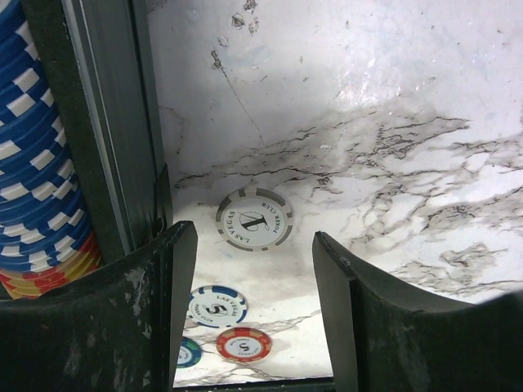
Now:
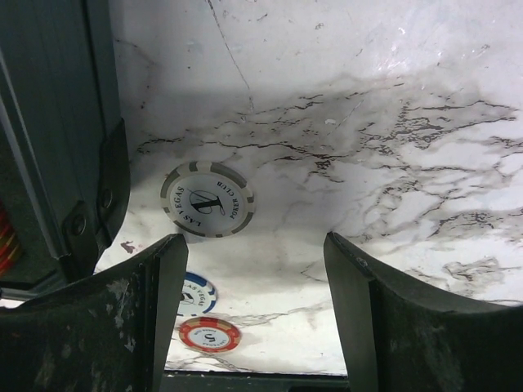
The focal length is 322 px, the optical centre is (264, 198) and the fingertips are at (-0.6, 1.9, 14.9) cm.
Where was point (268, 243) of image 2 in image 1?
[286, 252]
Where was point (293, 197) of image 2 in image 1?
[303, 210]
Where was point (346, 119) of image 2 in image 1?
[336, 143]
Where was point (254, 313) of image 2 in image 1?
[281, 318]
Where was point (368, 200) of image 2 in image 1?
[364, 205]
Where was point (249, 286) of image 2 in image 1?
[274, 293]
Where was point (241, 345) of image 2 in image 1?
[273, 352]
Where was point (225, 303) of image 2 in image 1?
[255, 312]
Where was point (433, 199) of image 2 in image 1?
[418, 198]
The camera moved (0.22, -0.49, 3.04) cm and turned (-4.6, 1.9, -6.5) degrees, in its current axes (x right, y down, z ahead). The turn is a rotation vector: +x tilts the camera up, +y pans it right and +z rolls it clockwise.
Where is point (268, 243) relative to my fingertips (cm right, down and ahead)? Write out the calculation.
Match in image 1: (286, 252)
Lens distortion: small
With the camera's turn undone = (286, 252) rotated by (4.6, -1.9, 6.5) degrees = (270, 227)
Disparity in y = 227 - 243 = -16 px
Pixels from centre = 227 - 198 = 29 px
Depth = (focal length * move down - pixels from centre * move ahead) / disparity = (322 * (-0.49) - 29 * 3.04) / (-16) = (-157.78 - 88.16) / (-16) = -245.94 / (-16) = 15.4 cm
Right of the camera = (x - centre x) * depth / focal length = (268 - 264) * 15.4 / 322 = 0.2 cm
Down from the camera = (y - centre y) * depth / focal length = (243 - 198) * 15.4 / 322 = 2.2 cm
From the fingertips = (right, down, depth) - fingertips = (0.2, 2.2, 15.4) - (-0.6, 1.9, 14.9) = (0.8, 0.3, 0.5) cm
Between the fingers? yes
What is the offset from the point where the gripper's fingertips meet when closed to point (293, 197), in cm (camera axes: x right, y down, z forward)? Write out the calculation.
Match in image 1: (303, 210)
Lens distortion: small
With the camera's turn undone = (303, 210) rotated by (4.6, -1.9, 6.5) degrees = (292, 188)
Disparity in y = 188 - 197 = -9 px, too small to triangulate
Depth ~ 13.6 cm
Right of the camera = (x - centre x) * depth / focal length = (293 - 264) * 13.6 / 322 = 1.2 cm
Down from the camera = (y - centre y) * depth / focal length = (197 - 198) * 13.6 / 322 = 0.0 cm
From the fingertips = (right, down, depth) - fingertips = (1.2, 0.0, 13.6) - (-0.6, 1.9, 14.9) = (1.8, -1.9, -1.3) cm
Between the fingers? no
